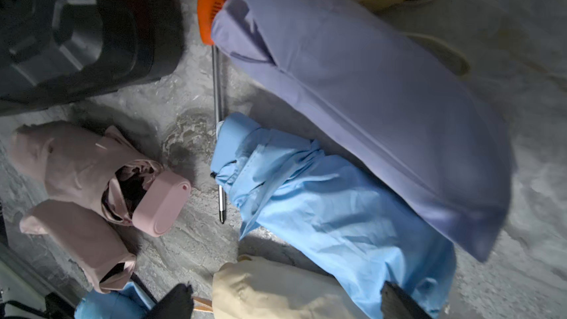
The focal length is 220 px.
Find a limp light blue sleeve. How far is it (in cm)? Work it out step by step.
Position in the image: (298, 191)
Edges: (215, 149), (447, 295)
Size in the image = √((447 − 215)² + (295 − 149)²) = 274 px
True size ≈ 16.2 cm
Depth = focal length × true size ÷ size in the image = 220 × 16.2 ÷ 274 = 13.0 cm
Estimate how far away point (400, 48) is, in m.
0.099
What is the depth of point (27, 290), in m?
0.444
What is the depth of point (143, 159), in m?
0.216
